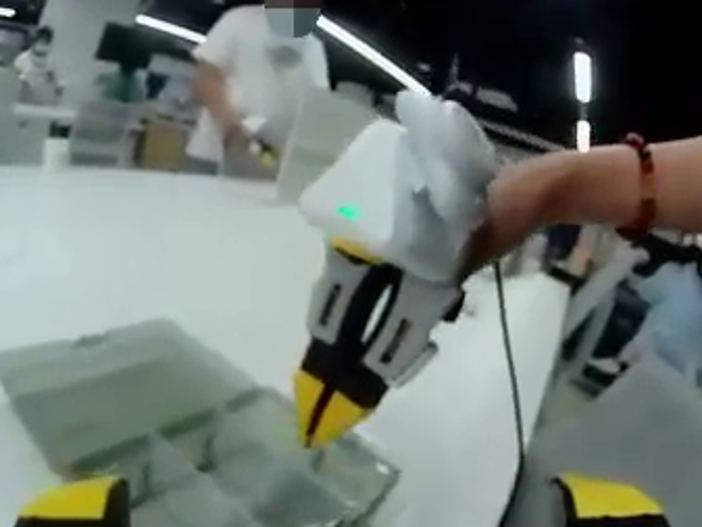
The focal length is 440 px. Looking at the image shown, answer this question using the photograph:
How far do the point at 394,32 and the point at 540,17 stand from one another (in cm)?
192.4

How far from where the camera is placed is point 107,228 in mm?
647

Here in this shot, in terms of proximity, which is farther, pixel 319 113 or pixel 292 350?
pixel 319 113

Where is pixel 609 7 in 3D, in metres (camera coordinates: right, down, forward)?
(2.071, -2.081, 2.666)

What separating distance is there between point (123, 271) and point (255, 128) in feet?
3.762

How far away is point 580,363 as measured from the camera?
2826 mm

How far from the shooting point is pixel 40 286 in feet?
1.319

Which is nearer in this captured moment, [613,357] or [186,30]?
[613,357]

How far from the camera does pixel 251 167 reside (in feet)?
5.239

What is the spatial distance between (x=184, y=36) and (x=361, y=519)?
5613 mm

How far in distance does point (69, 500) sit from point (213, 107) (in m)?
1.556

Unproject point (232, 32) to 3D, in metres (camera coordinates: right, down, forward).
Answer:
(-0.432, -0.872, 1.459)

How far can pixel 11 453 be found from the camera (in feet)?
0.653

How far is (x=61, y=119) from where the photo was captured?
241.5 cm

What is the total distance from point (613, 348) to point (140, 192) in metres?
3.033

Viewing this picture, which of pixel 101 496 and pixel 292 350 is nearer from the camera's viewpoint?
pixel 101 496

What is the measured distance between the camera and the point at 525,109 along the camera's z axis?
198.77 inches

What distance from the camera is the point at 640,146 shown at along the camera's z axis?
0.209m

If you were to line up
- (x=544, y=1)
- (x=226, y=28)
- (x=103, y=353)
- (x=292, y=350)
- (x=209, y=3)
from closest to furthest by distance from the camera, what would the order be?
(x=103, y=353) < (x=292, y=350) < (x=226, y=28) < (x=544, y=1) < (x=209, y=3)

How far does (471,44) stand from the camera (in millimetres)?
4454

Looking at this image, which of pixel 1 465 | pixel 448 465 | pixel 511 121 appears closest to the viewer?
pixel 1 465

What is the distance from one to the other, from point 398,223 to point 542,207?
0.104 meters

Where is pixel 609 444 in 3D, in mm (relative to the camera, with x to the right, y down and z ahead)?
(214, 144, 297)
